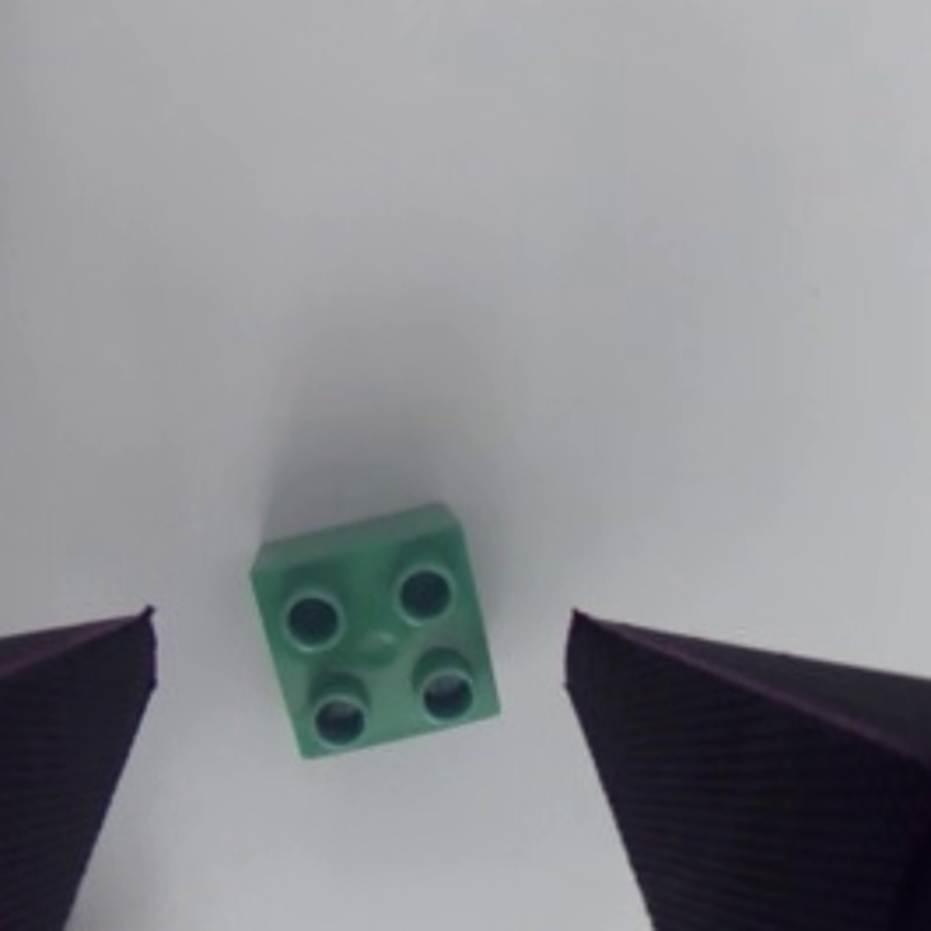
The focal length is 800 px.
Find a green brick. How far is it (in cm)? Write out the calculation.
Location: (369, 596)
Endpoints: (276, 655), (477, 608)
Size in the image = √((477 - 276)² + (655 - 608)²) = 206 px
Actual size ≈ 2.9 cm
Distance from the camera = focal length × actual size / size in the image = 800 × 2.9 / 206 = 11.3 cm
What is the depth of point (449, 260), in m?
0.127
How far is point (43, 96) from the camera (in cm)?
12.2
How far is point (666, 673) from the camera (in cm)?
7.9
